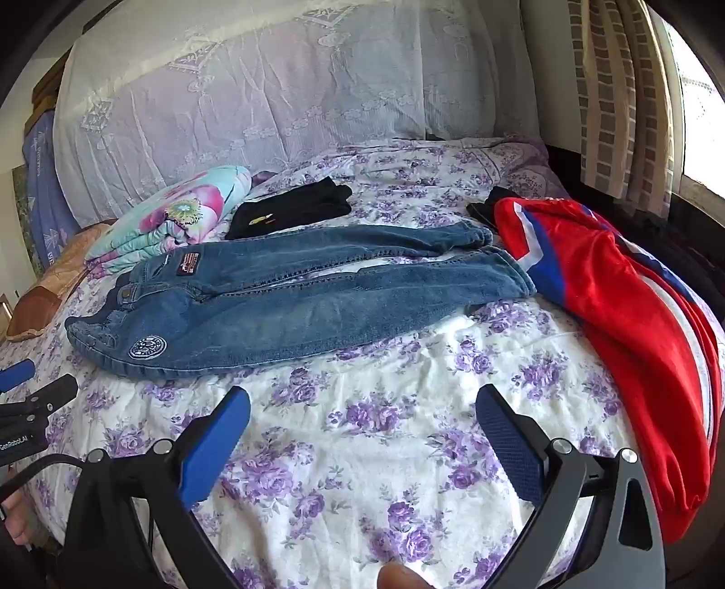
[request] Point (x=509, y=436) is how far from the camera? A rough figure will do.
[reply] 76 mm
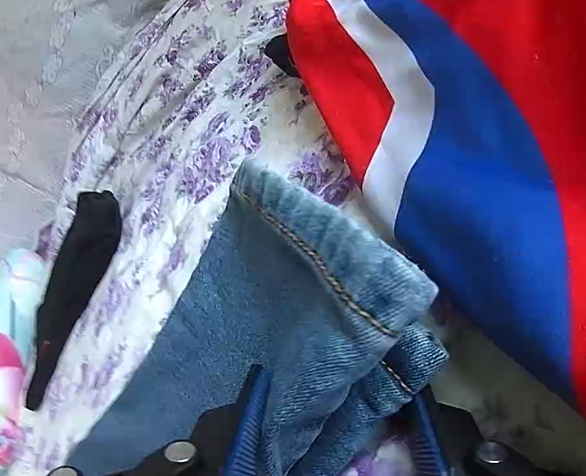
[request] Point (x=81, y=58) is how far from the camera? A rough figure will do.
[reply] 566 mm
